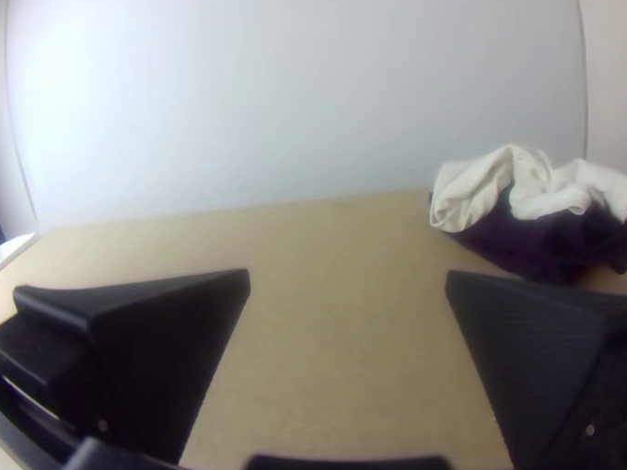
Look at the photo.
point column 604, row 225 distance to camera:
20.2 cm
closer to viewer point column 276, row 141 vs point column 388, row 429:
point column 388, row 429
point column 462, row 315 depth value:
9.2 cm
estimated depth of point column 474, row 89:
53.7 cm
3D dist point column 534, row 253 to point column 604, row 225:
8.2 cm
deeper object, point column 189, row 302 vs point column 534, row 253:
point column 534, row 253
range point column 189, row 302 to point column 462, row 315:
8.1 cm
